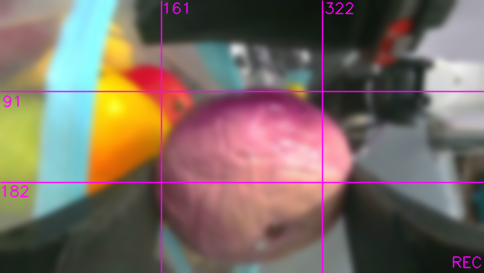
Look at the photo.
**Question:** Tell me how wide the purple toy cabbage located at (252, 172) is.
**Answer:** around 0.065 m

